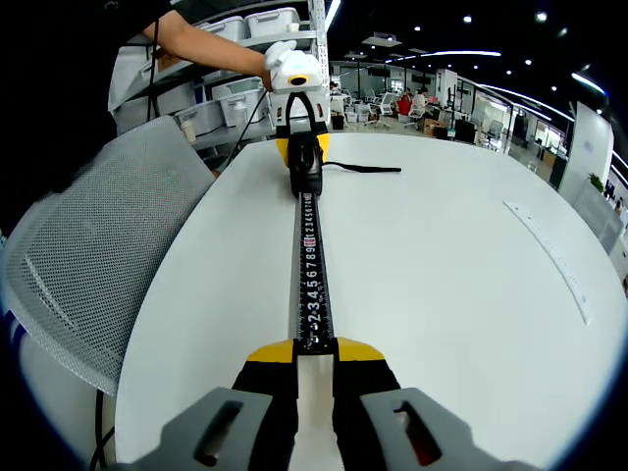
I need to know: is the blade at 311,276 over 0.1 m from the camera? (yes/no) yes
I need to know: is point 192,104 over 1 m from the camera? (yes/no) yes
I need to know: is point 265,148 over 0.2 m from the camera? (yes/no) yes
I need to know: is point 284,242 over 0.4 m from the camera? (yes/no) no
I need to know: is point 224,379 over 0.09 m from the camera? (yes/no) yes
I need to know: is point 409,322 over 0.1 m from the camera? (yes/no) yes
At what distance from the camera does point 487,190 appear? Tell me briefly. 0.314 m or so.
